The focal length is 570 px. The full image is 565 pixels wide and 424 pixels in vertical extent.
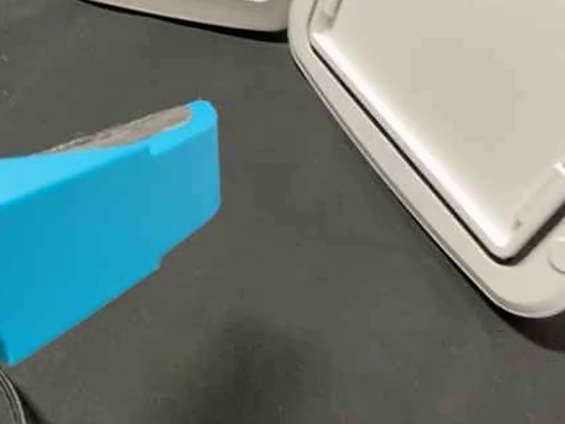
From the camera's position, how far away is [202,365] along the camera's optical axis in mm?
244

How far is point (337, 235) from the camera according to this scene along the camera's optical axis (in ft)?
1.040

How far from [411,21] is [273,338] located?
7.36 inches

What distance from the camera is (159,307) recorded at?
258 millimetres

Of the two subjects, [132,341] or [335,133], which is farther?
[335,133]

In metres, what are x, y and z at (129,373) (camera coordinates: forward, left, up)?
(0.233, 0.064, -0.068)

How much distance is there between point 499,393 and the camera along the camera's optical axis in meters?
0.275

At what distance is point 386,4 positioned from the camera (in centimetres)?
33.2

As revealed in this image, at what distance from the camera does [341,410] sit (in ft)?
0.811

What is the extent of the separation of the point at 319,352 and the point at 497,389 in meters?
0.088

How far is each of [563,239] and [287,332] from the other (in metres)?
0.129

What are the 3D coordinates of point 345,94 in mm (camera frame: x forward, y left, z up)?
(371, -40, 76)

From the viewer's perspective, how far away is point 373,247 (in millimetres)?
318

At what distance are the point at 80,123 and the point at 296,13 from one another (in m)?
0.170

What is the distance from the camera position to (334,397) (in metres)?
0.251

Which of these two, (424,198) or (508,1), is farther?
(424,198)

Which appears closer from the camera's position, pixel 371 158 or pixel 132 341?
pixel 132 341

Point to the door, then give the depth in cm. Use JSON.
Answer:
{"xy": [488, 68], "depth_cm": 28.1}
